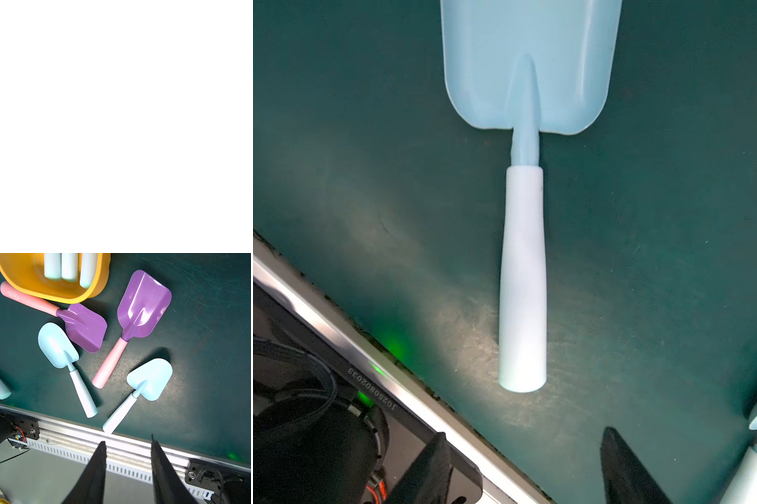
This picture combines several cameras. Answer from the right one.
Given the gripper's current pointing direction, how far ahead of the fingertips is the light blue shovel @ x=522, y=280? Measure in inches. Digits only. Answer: 1.9
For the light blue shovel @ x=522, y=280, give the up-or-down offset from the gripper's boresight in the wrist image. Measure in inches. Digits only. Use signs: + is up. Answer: 1.0
